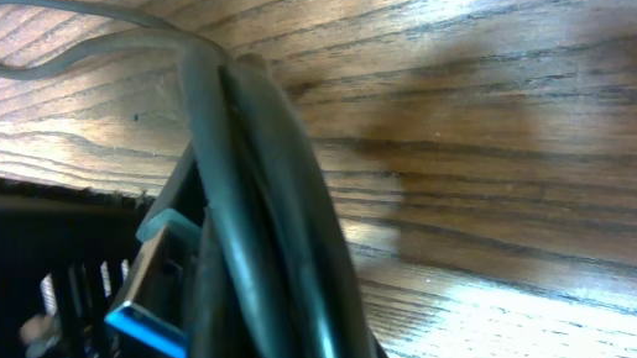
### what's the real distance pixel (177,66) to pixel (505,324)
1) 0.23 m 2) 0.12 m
2

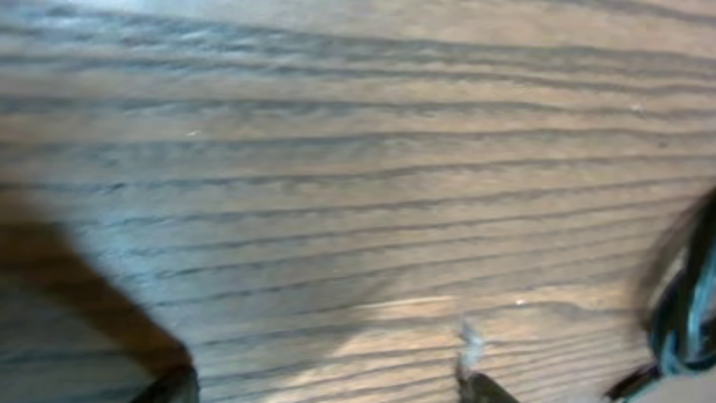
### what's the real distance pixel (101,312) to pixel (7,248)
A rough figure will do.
0.02 m

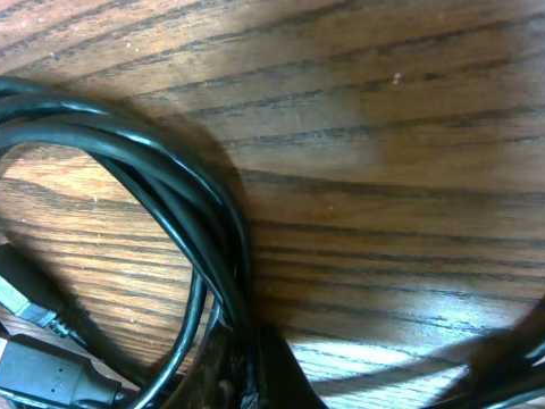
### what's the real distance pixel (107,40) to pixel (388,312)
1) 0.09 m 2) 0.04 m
1

